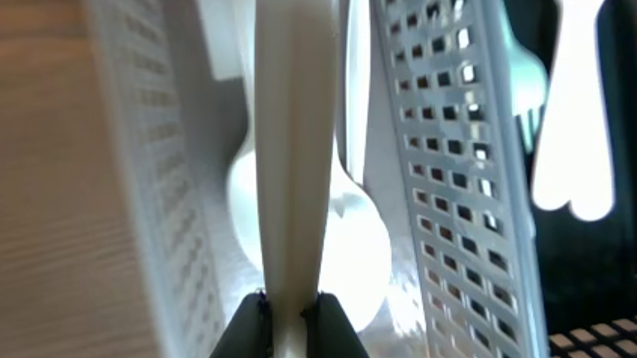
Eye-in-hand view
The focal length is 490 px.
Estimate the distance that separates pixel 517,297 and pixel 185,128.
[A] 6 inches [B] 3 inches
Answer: [A]
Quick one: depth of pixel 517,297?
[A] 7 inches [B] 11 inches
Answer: [A]
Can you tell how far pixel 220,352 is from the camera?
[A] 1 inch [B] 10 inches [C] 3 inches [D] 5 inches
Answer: [C]
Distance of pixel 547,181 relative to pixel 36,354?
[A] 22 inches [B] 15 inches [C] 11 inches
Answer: [C]
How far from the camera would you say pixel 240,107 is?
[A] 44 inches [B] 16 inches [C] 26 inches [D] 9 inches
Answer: [D]
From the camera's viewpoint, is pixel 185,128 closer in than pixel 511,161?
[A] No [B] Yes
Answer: [A]
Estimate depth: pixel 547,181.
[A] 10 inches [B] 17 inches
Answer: [A]
